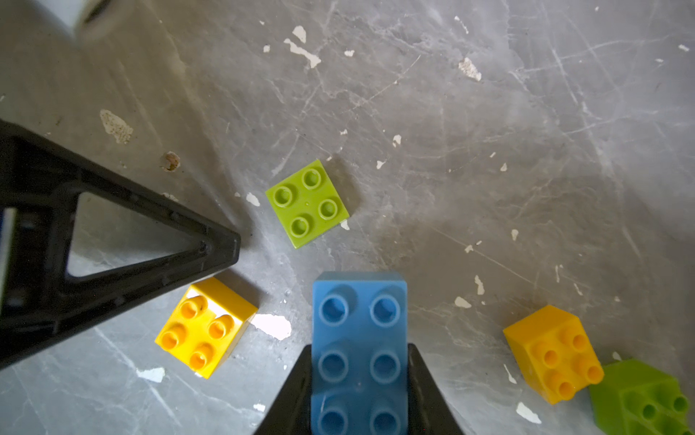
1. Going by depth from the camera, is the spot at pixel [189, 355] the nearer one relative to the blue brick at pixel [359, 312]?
No
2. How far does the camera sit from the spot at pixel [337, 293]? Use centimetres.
7.7 centimetres
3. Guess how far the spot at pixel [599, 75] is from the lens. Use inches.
5.9 inches
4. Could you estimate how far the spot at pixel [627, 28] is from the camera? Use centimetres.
15.2 centimetres
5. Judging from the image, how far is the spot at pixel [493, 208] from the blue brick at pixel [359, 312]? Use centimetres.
11.1 centimetres
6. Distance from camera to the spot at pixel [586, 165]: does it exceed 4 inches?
Yes
